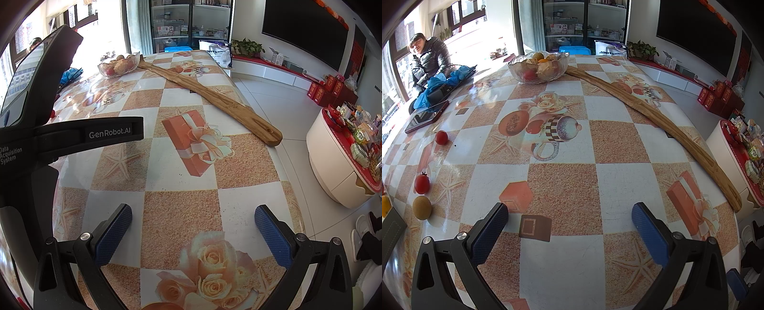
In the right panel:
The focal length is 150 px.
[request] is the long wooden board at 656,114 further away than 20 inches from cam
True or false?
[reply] False.
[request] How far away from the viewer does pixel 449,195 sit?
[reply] 4.5 inches.
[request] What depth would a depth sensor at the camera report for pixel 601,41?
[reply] 43.8 inches.
